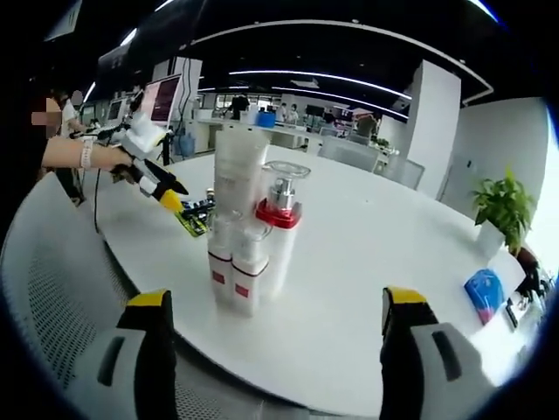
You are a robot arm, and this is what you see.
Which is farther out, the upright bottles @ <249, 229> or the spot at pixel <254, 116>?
The spot at pixel <254, 116>

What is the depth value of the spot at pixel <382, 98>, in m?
About 3.89 m

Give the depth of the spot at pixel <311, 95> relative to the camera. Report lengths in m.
About 4.80 m

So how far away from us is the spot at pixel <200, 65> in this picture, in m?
About 3.29 m

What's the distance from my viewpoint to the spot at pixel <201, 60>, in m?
About 3.29 m

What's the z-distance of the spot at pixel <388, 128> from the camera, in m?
About 4.15 m

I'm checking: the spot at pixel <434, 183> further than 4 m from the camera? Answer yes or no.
No

